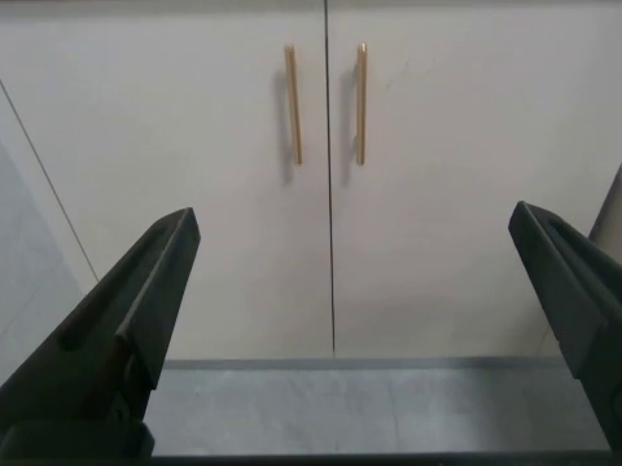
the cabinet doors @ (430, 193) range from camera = 594 mm
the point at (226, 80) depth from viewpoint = 507 mm
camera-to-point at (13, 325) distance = 586 mm
